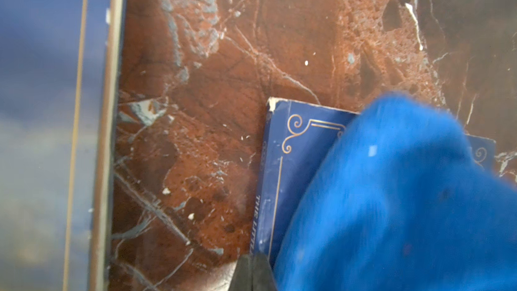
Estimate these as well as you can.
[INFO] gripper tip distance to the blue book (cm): 6.2
